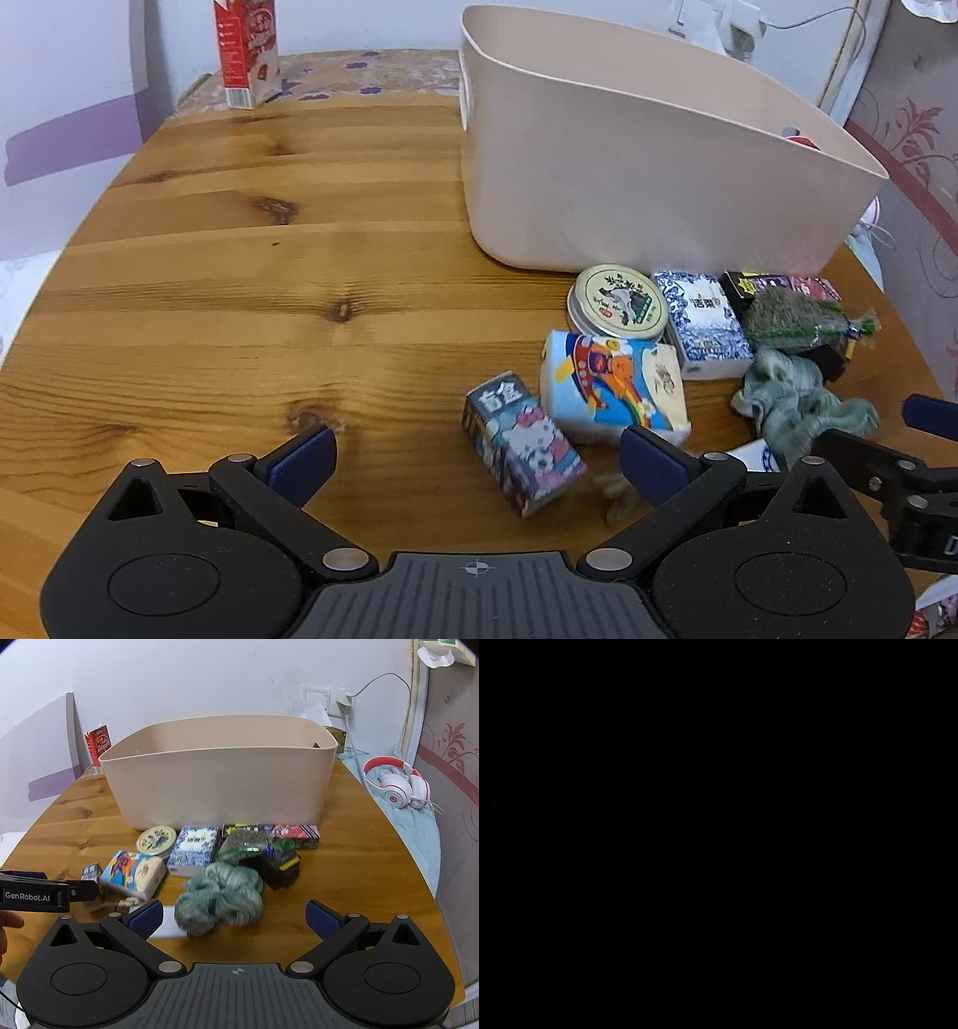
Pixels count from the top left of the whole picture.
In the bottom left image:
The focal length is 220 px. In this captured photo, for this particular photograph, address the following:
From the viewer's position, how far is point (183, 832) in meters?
0.261

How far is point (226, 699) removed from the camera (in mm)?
558

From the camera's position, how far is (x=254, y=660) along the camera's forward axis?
0.465m

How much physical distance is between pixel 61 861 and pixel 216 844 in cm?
25.0

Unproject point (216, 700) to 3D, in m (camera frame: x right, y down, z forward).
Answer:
(-0.067, -0.445, 0.561)

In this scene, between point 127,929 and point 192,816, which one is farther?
point 192,816

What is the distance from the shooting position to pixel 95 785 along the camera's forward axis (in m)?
0.455

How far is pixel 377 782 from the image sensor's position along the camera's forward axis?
52.0 centimetres

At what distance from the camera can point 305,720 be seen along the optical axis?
0.318m

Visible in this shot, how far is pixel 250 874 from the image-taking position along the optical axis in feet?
0.688

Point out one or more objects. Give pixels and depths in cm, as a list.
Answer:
- beige bin (221, 771): 21.2 cm

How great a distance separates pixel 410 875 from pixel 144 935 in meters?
0.290

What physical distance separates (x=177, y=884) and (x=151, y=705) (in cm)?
63.4

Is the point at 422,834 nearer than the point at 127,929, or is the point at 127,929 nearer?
the point at 127,929

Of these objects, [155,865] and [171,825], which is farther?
[171,825]

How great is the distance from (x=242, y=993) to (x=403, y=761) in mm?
701

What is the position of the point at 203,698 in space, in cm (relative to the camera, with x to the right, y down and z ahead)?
(-10.7, -45.5, 55.6)

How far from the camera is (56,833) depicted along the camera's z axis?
32.0 centimetres
